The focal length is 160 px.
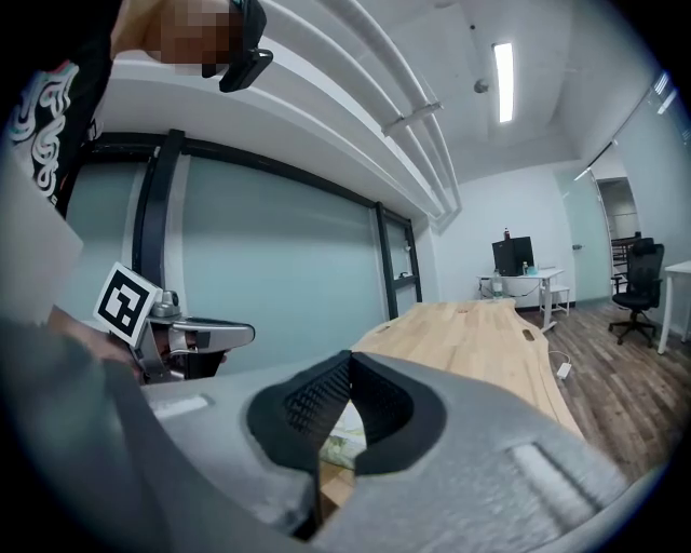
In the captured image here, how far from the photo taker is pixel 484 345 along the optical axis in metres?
0.467

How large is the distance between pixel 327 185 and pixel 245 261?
0.795 meters

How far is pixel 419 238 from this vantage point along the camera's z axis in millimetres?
2232

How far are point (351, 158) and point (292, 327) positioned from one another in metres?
1.086

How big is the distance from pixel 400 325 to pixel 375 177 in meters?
1.066

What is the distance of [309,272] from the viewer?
1.017 metres

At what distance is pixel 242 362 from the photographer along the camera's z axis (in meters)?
0.658

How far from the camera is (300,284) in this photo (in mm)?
961

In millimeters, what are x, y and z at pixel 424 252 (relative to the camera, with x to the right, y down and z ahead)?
(1082, -274, 2196)

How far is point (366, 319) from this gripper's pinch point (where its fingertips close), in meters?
1.362

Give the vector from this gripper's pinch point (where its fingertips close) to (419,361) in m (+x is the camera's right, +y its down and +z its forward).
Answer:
(0.244, 0.248, 0.378)

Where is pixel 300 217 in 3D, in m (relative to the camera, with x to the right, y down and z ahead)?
(-0.308, -0.347, 1.004)

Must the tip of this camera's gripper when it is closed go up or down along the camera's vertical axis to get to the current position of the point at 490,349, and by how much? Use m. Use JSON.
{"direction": "down", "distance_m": 0.216}

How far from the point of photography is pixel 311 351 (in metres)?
0.955

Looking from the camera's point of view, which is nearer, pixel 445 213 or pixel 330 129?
pixel 330 129

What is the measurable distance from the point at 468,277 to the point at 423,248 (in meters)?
1.251

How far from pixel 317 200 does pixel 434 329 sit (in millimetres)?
1106

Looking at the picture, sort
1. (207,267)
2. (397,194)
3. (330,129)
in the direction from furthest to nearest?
1. (397,194)
2. (330,129)
3. (207,267)

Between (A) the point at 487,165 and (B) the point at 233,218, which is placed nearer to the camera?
(B) the point at 233,218

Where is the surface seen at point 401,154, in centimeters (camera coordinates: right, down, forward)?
(49.1, -109.0, 130.7)

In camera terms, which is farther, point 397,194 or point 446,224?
point 446,224

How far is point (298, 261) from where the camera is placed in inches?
38.08

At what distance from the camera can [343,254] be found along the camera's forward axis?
127.6cm

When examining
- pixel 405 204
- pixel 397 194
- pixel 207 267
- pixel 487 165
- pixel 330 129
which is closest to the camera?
pixel 207 267

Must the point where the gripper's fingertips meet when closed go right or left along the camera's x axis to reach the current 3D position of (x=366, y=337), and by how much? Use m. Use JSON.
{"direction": "right", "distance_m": 0.097}

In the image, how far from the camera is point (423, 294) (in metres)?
2.237

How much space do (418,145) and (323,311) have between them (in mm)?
1466
